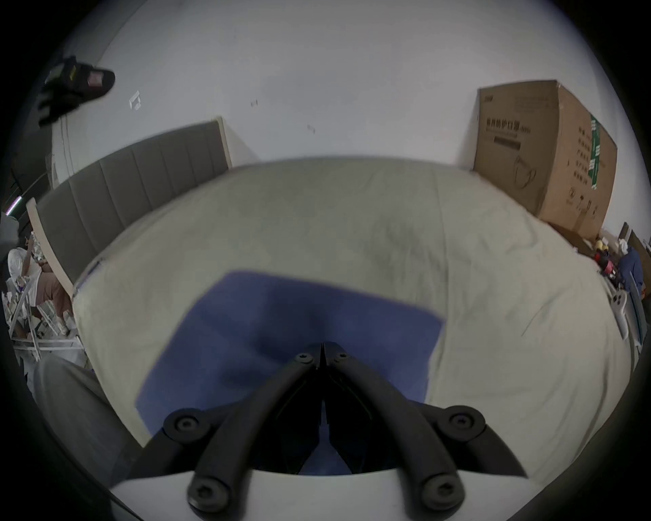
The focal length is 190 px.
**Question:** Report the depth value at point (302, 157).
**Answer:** 100.7 centimeters

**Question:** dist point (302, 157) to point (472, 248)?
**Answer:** 101.9 centimeters

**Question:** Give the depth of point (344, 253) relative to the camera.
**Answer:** 26.5 centimeters

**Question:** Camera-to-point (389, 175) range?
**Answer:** 56.3 centimeters

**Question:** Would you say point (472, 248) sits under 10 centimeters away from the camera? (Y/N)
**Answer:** N

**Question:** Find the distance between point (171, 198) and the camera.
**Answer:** 70.7 centimeters

